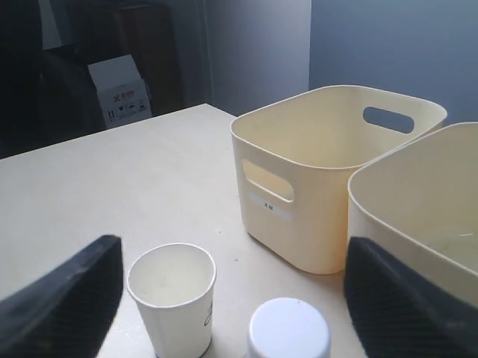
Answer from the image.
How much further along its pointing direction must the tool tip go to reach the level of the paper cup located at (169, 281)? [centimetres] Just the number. 19.2
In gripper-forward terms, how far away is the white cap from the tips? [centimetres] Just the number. 3.8
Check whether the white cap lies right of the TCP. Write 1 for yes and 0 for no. 1
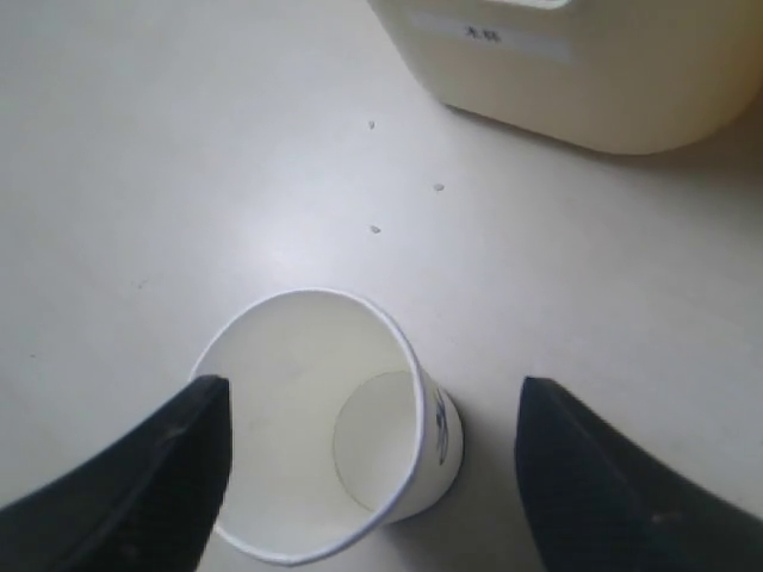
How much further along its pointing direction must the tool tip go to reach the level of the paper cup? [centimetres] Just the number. 10.0
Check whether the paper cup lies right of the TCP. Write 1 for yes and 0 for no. 0
